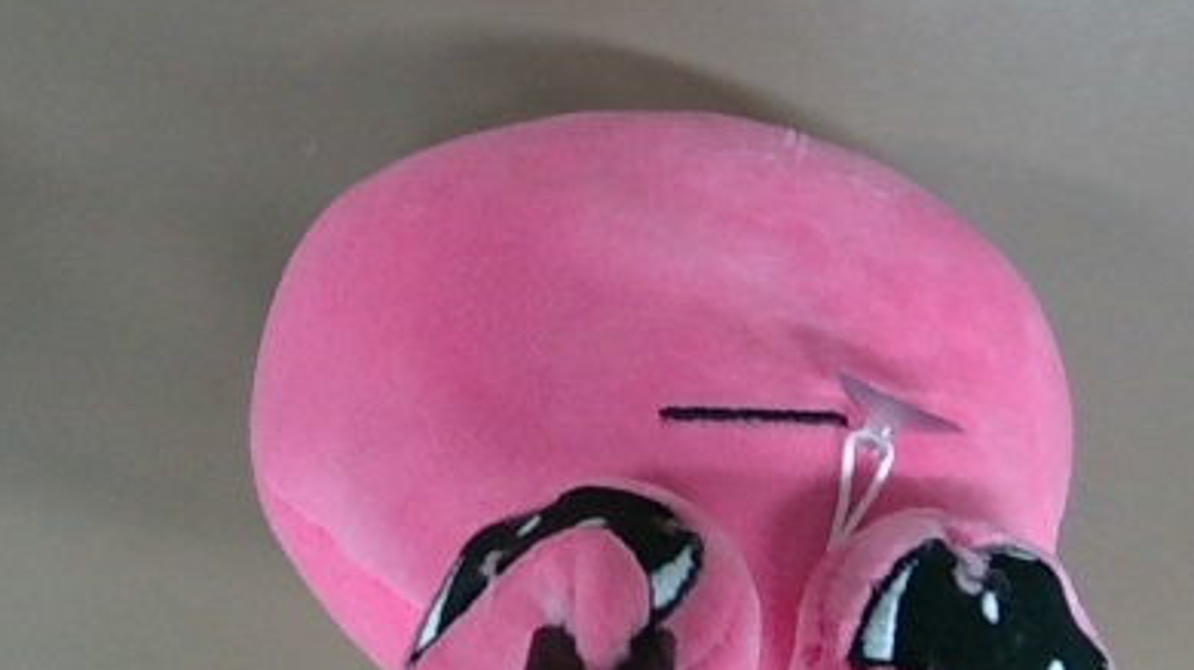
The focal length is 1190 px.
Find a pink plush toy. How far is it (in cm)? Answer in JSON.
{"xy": [607, 377], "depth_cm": 20.8}
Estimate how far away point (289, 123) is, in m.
0.374
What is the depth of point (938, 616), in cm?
17.3
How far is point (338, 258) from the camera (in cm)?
24.5
